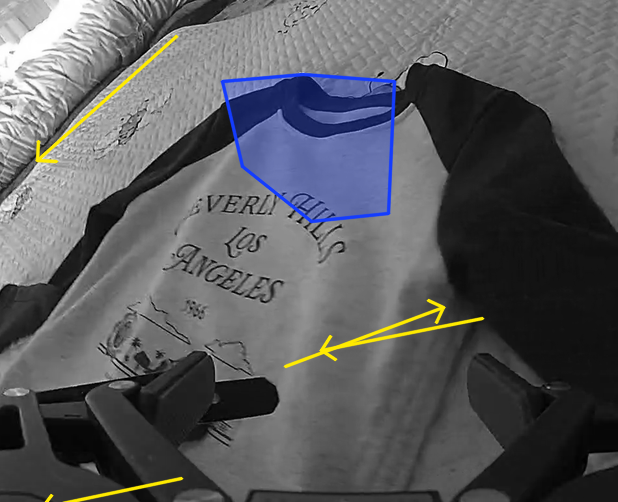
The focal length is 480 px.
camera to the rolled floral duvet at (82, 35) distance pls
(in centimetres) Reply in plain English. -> The rolled floral duvet at (82, 35) sits about 99.5 centimetres away.
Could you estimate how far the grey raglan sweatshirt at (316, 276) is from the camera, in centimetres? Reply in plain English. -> Approximately 31.0 centimetres.
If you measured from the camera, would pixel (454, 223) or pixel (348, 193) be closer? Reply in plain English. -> Pretty sure it's pixel (454, 223).
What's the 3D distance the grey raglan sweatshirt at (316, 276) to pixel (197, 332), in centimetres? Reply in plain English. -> It's about 10.2 centimetres.
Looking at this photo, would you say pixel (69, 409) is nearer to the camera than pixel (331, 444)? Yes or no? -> yes
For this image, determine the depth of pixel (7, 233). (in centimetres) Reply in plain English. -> Maybe 84.9 centimetres.
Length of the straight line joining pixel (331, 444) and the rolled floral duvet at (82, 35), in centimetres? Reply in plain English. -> Just about 113.5 centimetres.
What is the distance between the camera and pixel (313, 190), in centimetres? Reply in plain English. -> 38.1 centimetres, roughly.
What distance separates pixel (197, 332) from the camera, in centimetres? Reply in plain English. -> About 34.3 centimetres from the camera.
